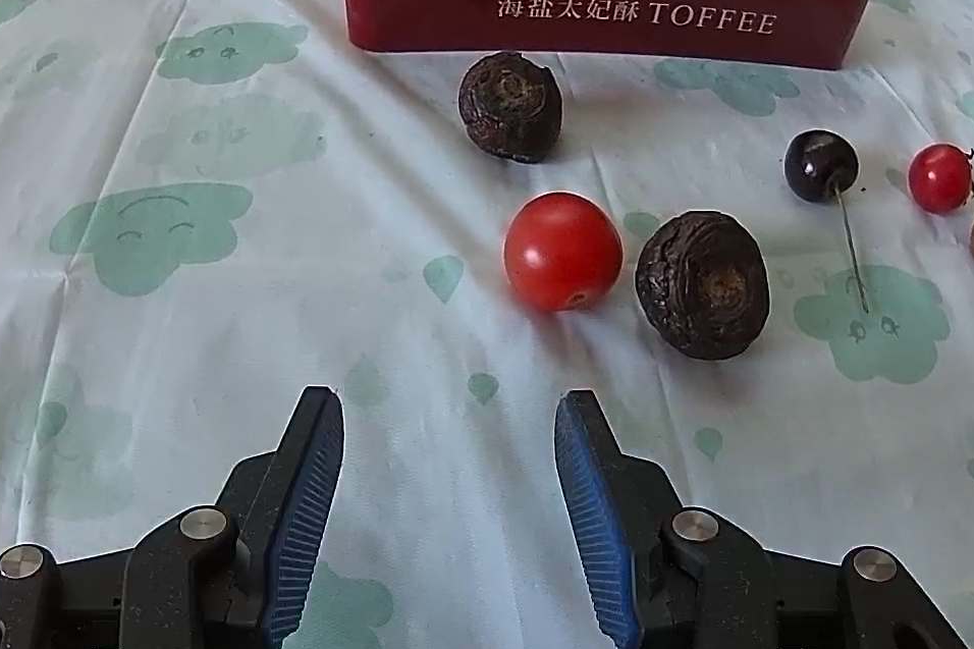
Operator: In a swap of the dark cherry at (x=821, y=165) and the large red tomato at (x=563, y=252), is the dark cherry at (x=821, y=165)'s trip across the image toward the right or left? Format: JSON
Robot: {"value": "left"}
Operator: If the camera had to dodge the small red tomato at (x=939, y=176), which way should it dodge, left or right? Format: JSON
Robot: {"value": "left"}
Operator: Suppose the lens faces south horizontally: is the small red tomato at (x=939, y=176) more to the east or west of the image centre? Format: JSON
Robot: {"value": "west"}
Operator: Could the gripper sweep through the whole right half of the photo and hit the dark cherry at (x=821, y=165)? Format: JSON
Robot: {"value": "yes"}
